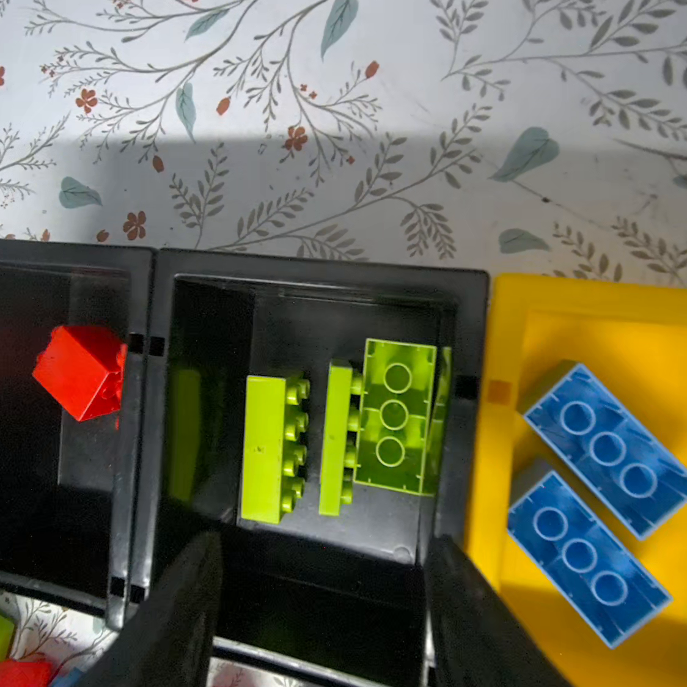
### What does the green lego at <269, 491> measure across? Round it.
about 0.03 m

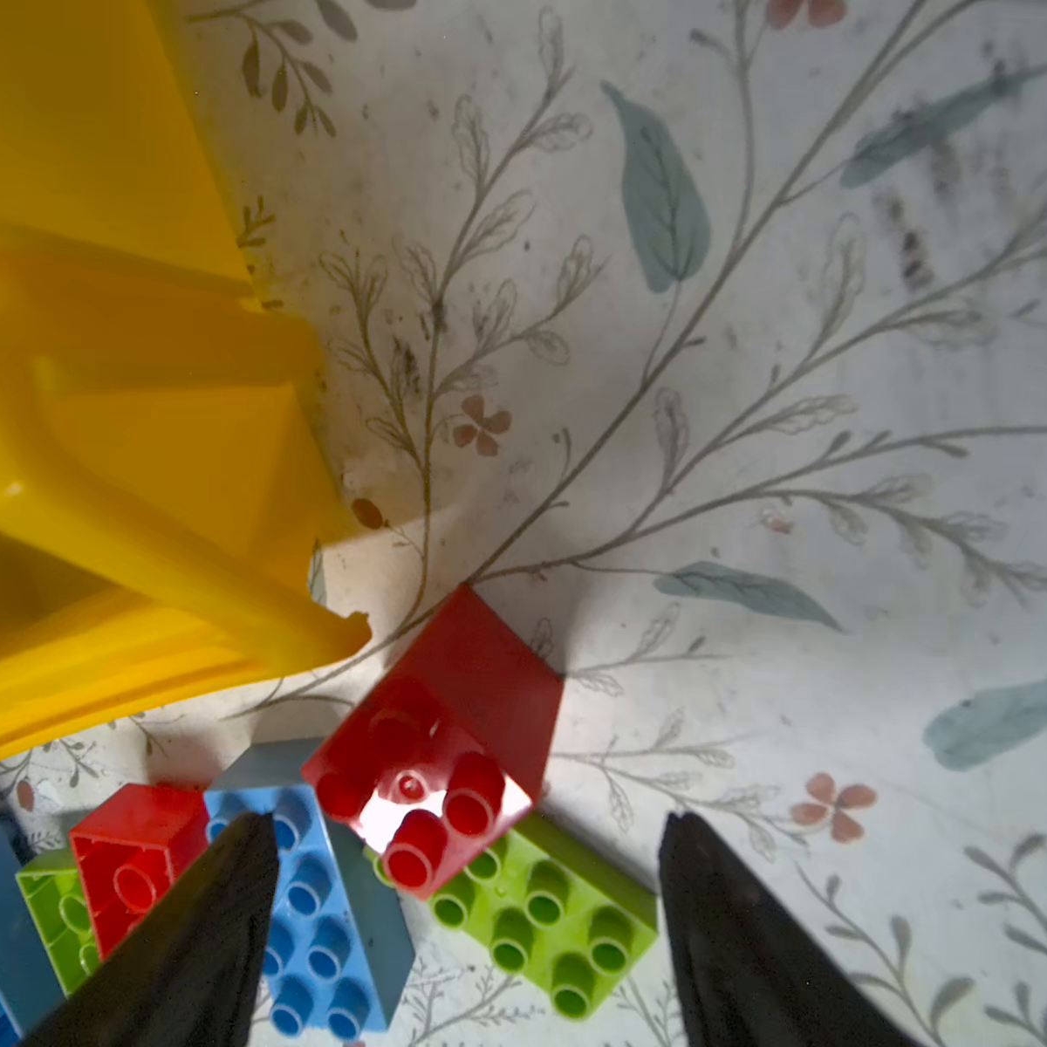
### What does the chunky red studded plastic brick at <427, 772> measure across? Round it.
about 0.03 m

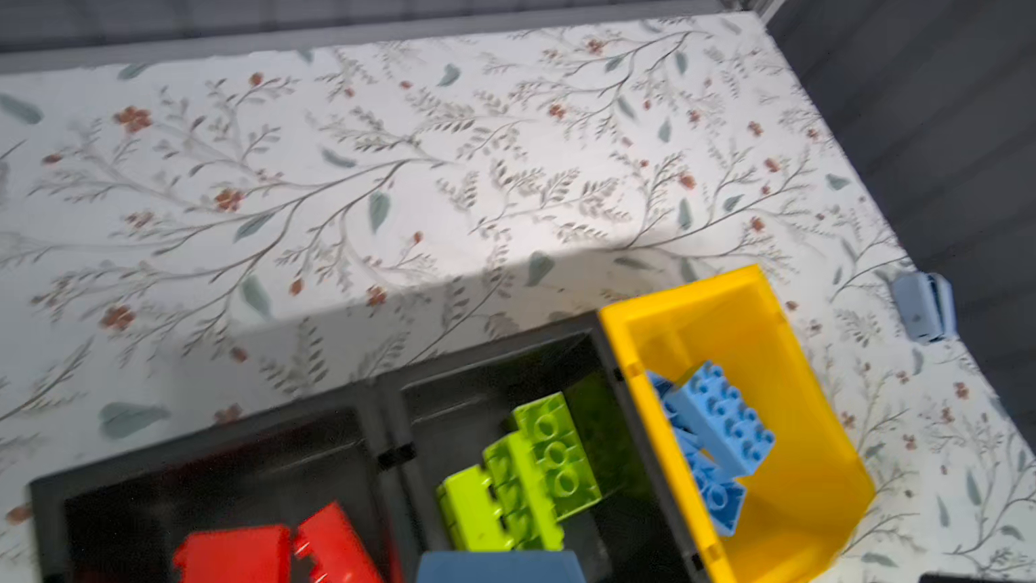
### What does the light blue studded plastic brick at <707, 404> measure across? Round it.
about 0.04 m

